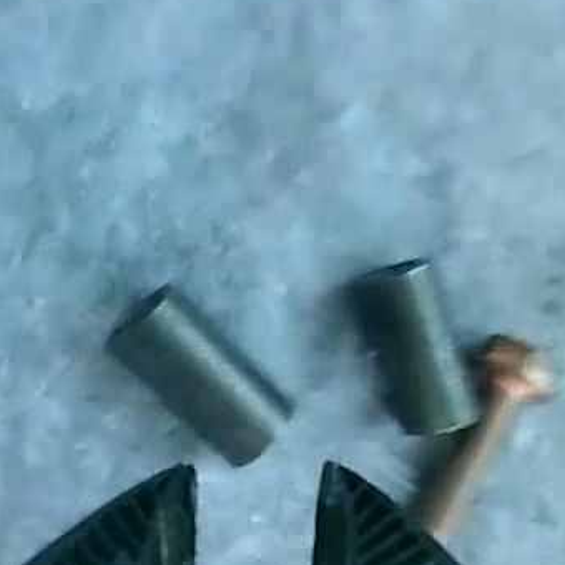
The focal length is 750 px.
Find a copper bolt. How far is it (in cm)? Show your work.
Position in the image: (520, 373)
Edge pixels: (446, 534), (530, 346)
Size in the image = sqrt((530 - 446)**2 + (534 - 346)**2) = 206 px
True size ~ 4.4 cm
Distance = focal length * true size / size in the image = 750 * 4.4 / 206 = 16.0 cm
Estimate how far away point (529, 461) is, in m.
0.176
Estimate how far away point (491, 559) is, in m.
0.174
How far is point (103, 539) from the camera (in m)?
0.104
